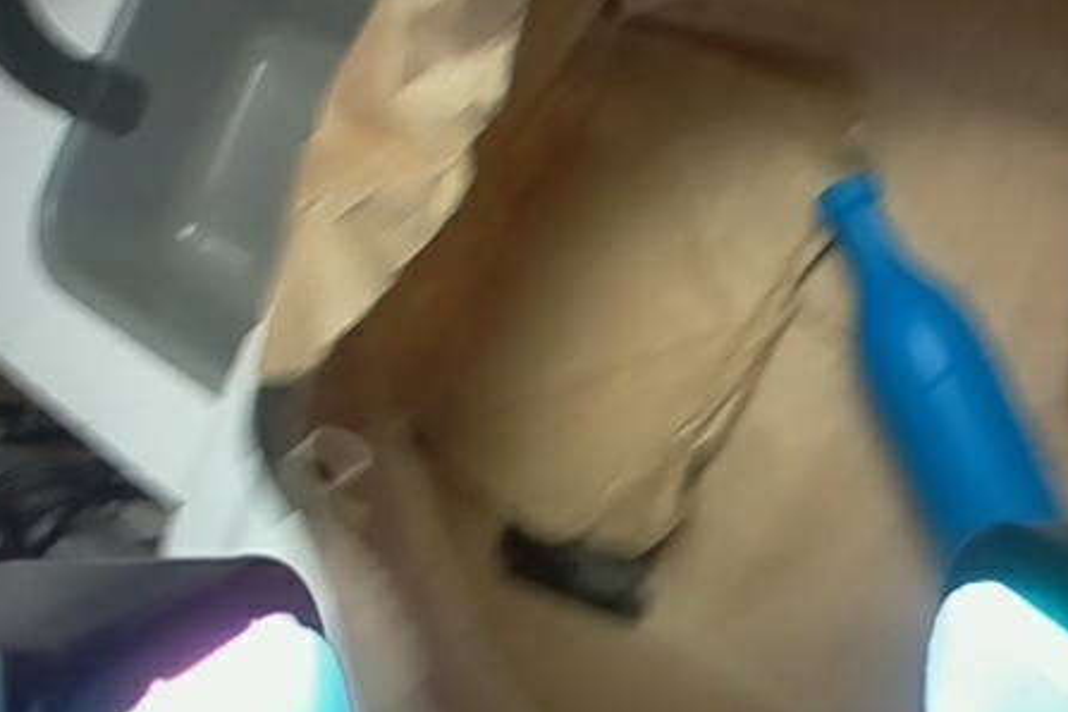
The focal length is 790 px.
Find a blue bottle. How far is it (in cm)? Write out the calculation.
Position in the image: (968, 455)
Opposite edges: (865, 386), (979, 336)
Apparent span = sqrt((979 - 865)^2 + (386 - 336)^2) = 124 px
True span: about 2.9 cm
Distance = focal length * true span / apparent span = 790 * 2.9 / 124 = 18.5 cm
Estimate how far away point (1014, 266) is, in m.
0.21
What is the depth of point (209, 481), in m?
0.29
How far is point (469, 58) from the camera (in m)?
0.15
